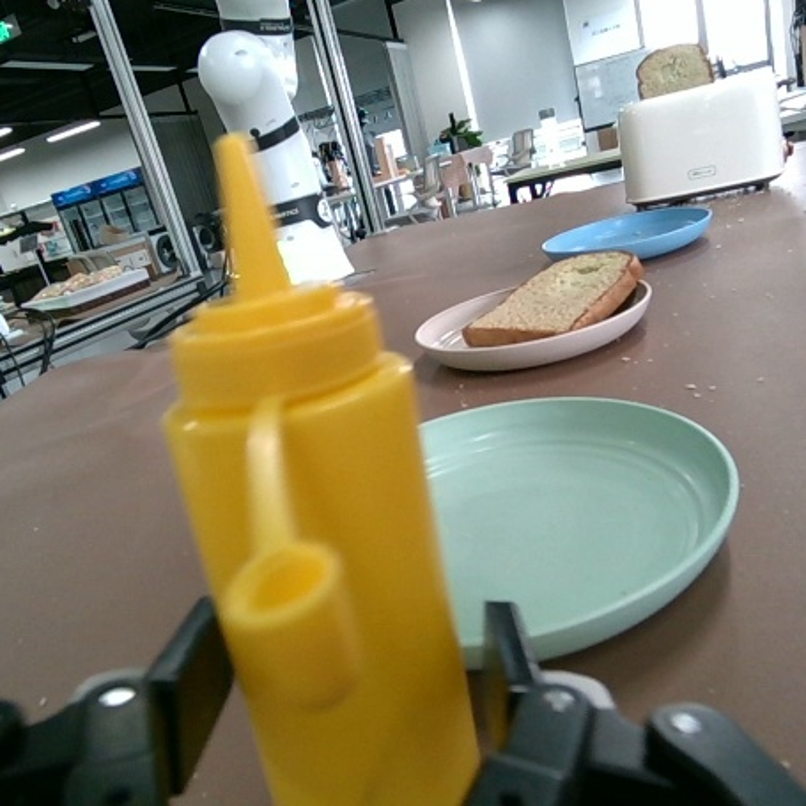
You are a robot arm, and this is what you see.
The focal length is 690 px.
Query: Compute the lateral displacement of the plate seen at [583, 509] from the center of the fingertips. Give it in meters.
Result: Roughly 0.091 meters right.
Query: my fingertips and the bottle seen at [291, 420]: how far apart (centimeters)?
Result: Estimated at 7.6 centimeters.
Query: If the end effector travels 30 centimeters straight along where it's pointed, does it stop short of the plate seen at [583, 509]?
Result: no
